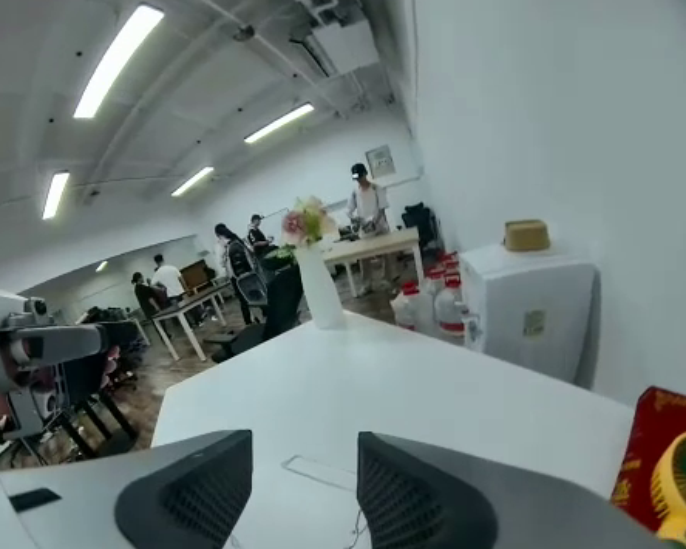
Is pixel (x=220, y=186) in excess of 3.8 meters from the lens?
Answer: Yes.
